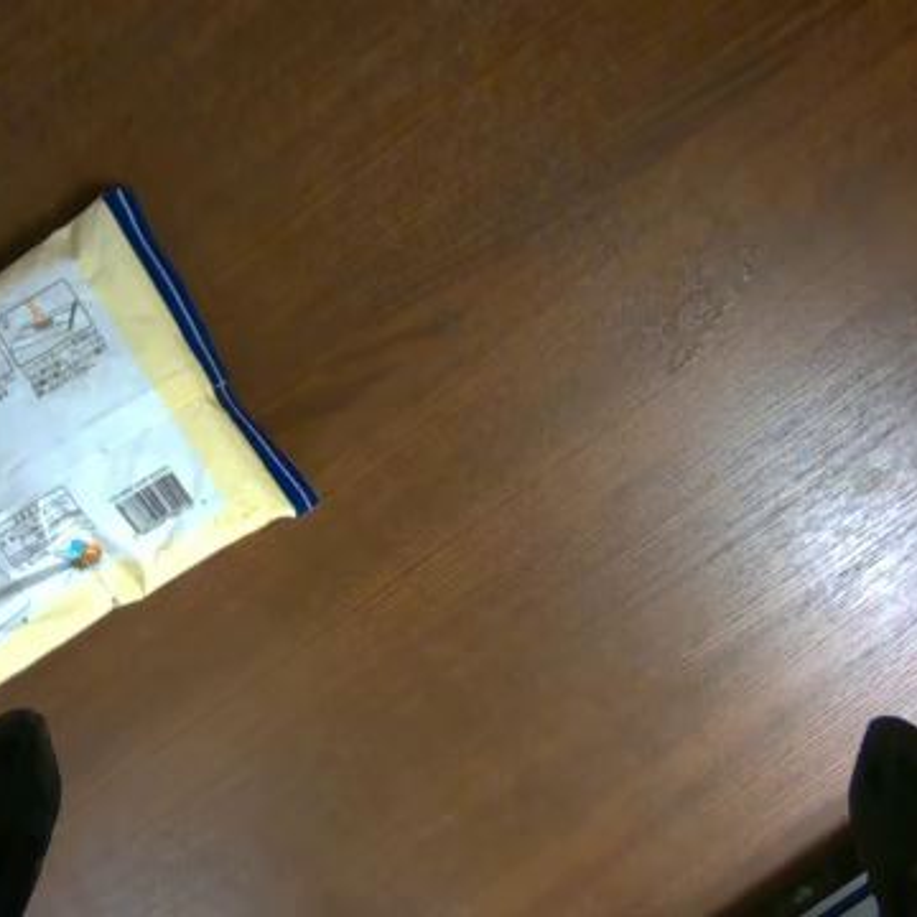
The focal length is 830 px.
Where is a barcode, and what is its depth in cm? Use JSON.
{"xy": [156, 500], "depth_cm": 30.9}
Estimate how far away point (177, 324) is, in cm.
30.5
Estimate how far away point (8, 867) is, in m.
0.086
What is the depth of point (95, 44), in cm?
30.3
